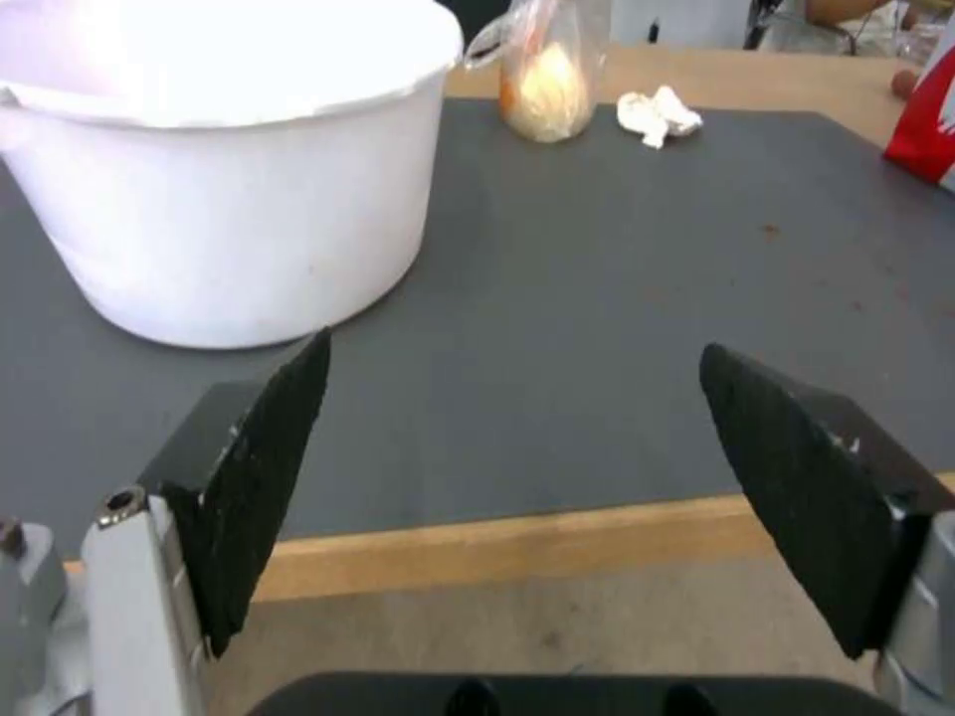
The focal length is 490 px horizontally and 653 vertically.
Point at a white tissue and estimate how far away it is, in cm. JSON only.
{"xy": [658, 115], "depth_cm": 43.9}
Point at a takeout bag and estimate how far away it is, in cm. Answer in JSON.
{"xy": [923, 140], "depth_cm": 41.7}
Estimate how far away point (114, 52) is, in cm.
26.3
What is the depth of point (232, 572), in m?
0.08
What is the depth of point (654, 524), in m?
0.18
